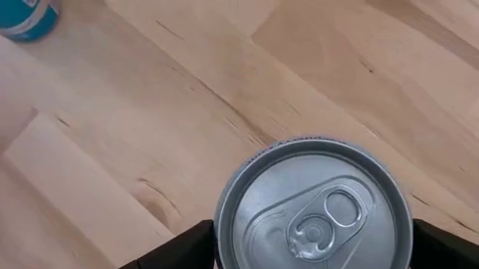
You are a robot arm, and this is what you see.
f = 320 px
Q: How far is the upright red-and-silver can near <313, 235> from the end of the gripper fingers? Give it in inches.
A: 0.7
